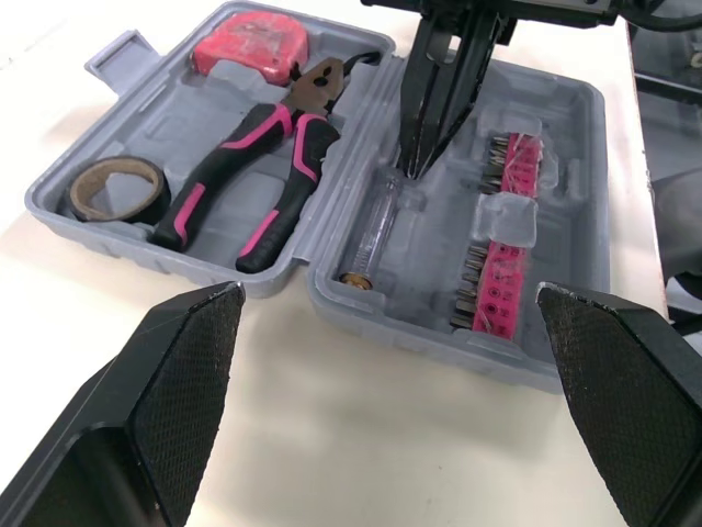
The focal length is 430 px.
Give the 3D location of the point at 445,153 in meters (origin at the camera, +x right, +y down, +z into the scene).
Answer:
(0.049, -0.060, 0.230)

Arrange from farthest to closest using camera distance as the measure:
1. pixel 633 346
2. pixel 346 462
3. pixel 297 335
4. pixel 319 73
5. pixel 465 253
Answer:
1. pixel 319 73
2. pixel 465 253
3. pixel 297 335
4. pixel 346 462
5. pixel 633 346

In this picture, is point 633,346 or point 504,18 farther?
point 504,18

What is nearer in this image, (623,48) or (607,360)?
(607,360)

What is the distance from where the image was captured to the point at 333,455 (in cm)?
15.2

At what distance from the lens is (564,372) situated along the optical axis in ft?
0.304

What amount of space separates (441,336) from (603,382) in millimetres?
82

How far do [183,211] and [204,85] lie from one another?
10.2 cm

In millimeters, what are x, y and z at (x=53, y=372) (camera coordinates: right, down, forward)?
(-111, 39, 158)

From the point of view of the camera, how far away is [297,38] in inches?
10.32

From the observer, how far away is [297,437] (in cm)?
15.4

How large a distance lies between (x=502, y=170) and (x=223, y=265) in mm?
145

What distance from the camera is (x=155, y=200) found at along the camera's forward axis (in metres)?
0.192

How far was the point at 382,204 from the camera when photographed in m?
0.206

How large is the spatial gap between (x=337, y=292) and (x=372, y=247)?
0.034 meters

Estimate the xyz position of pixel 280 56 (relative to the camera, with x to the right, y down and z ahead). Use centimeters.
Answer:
(-4.3, -12.3, 25.2)

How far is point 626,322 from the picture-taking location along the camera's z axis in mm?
73

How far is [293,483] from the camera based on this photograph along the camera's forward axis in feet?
0.480

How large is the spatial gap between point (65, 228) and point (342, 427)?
140mm

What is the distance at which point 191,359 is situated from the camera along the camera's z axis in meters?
0.072

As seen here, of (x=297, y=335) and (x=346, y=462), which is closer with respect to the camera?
(x=346, y=462)

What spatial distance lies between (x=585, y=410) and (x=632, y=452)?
0.047ft

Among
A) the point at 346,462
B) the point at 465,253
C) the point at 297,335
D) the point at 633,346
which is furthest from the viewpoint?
the point at 465,253
